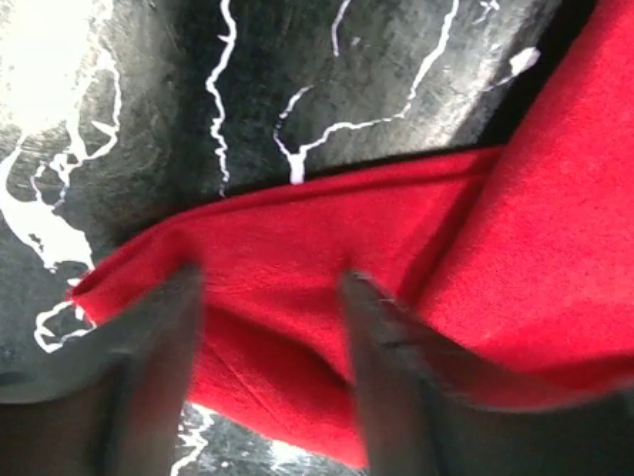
viewer distance to the spot at pixel (586, 3) ... 0.120m
viewer distance to the spot at pixel (356, 290) ... 0.132m
viewer distance to the table seen at (245, 7) ... 0.111m
viewer distance to the spot at pixel (497, 87) ... 0.129m
viewer distance to the spot at pixel (211, 267) ... 0.144m
viewer distance to the spot at pixel (396, 153) ... 0.136m
the spot at pixel (426, 344) depth value ... 0.095m
